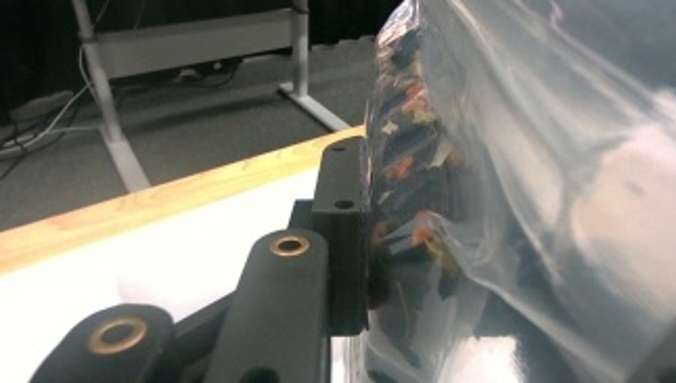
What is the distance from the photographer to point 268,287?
0.225 feet

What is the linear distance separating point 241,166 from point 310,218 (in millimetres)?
394

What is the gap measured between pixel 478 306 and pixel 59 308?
0.326 m

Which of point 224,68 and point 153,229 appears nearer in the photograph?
point 153,229

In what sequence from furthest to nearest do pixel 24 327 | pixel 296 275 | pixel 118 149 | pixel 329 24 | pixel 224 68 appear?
pixel 329 24 > pixel 224 68 > pixel 118 149 > pixel 24 327 > pixel 296 275

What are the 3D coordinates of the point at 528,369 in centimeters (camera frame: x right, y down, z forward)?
(2.8, 2.7, 6.5)

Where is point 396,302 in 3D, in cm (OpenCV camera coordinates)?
(1.1, 2.1, 8.7)

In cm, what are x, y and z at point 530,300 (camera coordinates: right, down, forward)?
(2.9, 1.6, 6.5)

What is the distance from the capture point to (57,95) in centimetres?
192.0

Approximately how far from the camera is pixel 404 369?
0.086m

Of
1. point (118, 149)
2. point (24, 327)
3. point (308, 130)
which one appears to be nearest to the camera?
point (24, 327)

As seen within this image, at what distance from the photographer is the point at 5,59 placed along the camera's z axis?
5.722 ft

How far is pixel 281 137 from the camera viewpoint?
5.848ft

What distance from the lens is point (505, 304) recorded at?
6.8cm

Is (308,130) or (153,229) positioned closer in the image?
(153,229)

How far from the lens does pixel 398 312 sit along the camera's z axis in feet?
0.283

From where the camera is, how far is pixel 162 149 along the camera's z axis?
1.678 m

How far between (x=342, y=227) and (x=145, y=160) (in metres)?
1.666

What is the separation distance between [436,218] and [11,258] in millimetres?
385

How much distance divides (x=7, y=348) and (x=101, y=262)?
0.076 metres

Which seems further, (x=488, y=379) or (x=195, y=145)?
(x=195, y=145)

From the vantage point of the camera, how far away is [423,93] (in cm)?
10.3

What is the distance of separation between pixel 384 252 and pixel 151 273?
0.293 m
